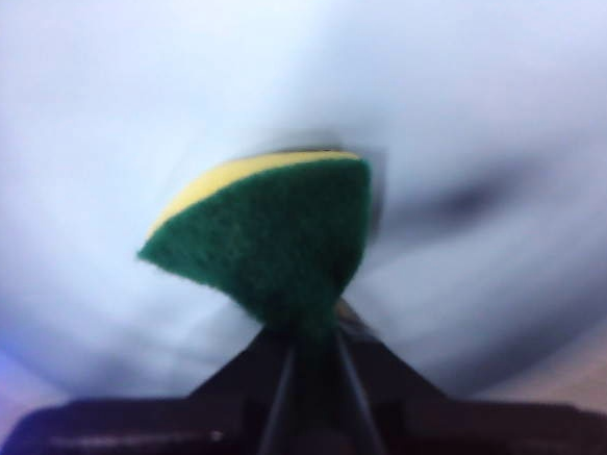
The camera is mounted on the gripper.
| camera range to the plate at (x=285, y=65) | 5 inches |
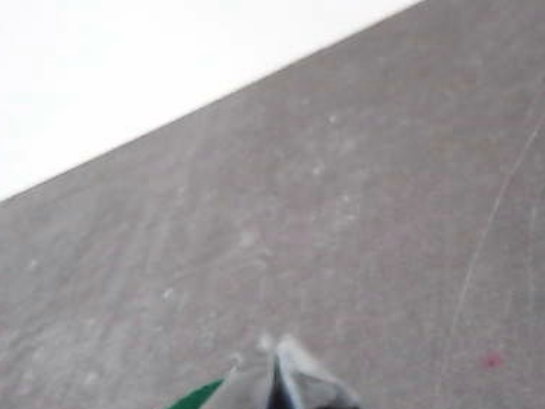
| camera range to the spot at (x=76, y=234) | 27 inches |
